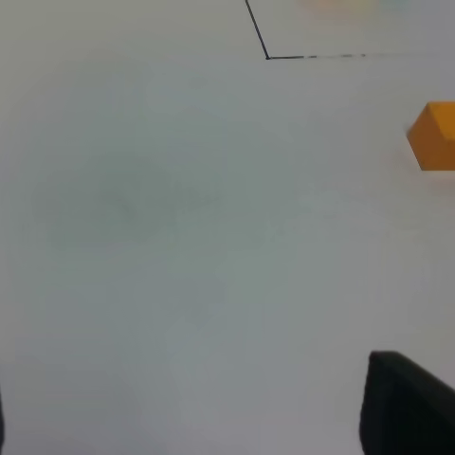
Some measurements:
Operator: From the wrist camera, does the orange cube at pixel <442, 136> show up left or right of the gripper? Use a full sentence.
Robot: Horizontally, the orange cube at pixel <442, 136> is offset from the gripper to the right.
Operator: how far till the fingertips are even with the orange cube at pixel <442, 136>
Use a full sentence.
Robot: The orange cube at pixel <442, 136> lies ahead of the gripper tips, along the gripper axis, by 32.2 cm.
